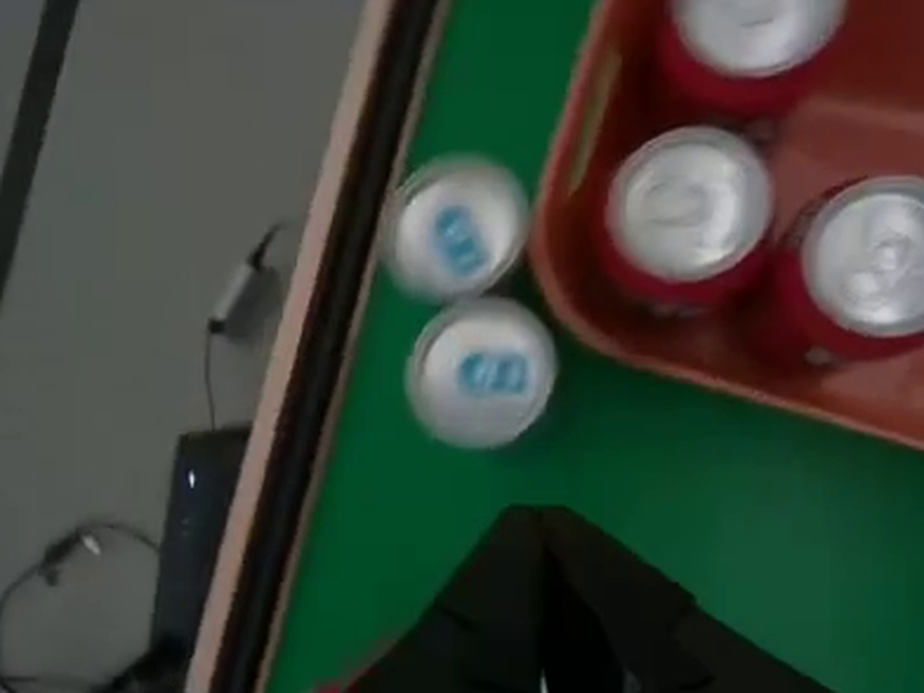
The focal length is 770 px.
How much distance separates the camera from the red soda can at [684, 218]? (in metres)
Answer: 0.267 m.
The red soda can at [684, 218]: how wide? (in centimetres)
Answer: 5.5 cm.
